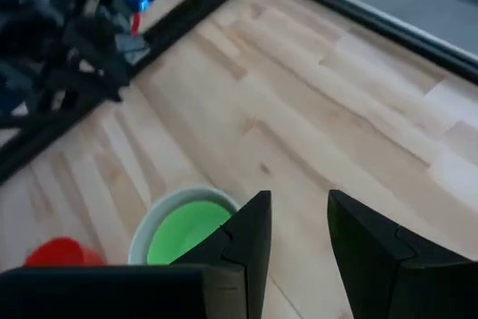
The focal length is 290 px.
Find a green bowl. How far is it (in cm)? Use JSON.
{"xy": [198, 217], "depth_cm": 36.4}
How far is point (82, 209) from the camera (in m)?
0.477
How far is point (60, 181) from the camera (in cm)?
52.1
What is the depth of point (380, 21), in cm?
45.9
